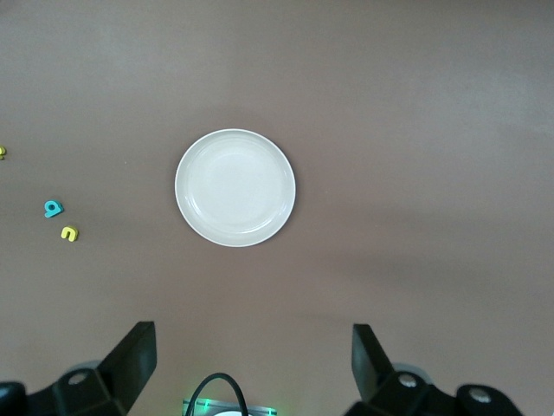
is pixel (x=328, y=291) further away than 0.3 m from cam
Yes
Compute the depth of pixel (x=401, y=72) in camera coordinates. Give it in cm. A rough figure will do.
Approx. 53 cm
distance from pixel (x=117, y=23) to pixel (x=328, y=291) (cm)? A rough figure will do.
Approx. 57 cm
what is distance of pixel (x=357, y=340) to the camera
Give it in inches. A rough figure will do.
Approx. 5 in
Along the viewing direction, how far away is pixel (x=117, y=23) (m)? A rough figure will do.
Approx. 0.51 m
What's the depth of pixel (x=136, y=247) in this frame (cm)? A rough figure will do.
Approx. 61 cm
